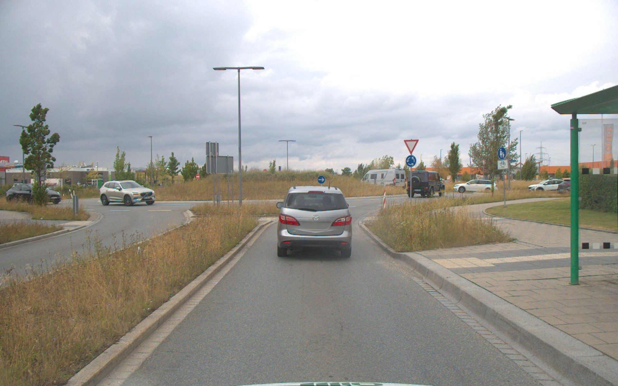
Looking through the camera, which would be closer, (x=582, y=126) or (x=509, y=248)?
(x=582, y=126)

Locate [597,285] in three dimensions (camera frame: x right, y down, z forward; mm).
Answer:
(3803, 1222, 6960)

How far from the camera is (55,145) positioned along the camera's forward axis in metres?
31.5

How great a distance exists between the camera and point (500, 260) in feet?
31.7

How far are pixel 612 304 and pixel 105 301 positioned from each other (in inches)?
226

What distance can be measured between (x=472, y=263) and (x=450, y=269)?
0.92m

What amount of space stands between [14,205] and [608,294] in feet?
127

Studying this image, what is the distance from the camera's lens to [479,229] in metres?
13.1

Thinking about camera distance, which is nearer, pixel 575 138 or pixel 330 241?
pixel 575 138

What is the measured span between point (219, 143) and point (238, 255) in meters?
16.1

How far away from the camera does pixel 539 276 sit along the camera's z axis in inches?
307

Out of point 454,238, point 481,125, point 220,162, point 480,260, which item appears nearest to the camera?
point 480,260

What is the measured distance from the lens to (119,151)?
77.6m

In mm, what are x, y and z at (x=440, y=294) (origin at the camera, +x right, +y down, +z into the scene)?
(1899, 1503, 7833)

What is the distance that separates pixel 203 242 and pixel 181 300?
13.9ft

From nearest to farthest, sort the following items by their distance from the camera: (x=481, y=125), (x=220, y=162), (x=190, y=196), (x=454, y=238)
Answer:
1. (x=454, y=238)
2. (x=220, y=162)
3. (x=190, y=196)
4. (x=481, y=125)

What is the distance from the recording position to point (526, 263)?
9110 mm

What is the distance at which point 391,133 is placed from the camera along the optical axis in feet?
89.7

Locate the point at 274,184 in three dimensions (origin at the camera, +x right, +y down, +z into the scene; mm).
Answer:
(-3164, -405, 41662)

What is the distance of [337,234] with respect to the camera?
11429mm

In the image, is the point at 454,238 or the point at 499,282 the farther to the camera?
the point at 454,238

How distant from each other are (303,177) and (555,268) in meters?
36.7

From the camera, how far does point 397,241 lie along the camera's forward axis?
13.0 metres
